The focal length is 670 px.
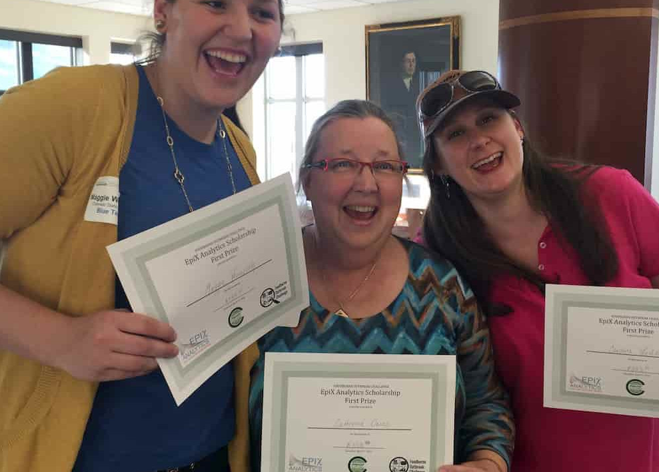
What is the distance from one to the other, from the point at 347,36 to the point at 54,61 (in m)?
3.64

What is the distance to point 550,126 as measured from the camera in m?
2.17

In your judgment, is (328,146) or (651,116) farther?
(651,116)

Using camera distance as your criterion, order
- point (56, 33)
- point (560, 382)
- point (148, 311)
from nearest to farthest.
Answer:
1. point (148, 311)
2. point (560, 382)
3. point (56, 33)

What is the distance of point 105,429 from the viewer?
3.76 ft

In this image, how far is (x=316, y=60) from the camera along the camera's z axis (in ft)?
28.9

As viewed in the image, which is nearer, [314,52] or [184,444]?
[184,444]

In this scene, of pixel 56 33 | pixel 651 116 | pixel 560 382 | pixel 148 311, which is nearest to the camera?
pixel 148 311

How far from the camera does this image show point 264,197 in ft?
3.90

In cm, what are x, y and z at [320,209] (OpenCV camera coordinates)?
(-2, -6, 142)

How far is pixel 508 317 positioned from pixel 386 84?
21.3ft

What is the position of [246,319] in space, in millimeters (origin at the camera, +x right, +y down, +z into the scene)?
(-147, 147, 1192)

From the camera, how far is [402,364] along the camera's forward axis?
49.1 inches

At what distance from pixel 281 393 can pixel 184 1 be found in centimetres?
73

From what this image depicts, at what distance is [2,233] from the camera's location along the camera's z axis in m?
1.05

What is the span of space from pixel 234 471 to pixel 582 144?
4.90ft

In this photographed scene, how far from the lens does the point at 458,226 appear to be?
1568 mm

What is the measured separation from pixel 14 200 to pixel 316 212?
1.99ft

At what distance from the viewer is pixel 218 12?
1168mm

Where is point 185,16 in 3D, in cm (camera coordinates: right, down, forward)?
(-25, -38, 117)

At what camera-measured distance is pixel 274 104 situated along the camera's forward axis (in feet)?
30.8

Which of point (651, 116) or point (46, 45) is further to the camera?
point (46, 45)

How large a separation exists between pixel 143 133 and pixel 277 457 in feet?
2.09
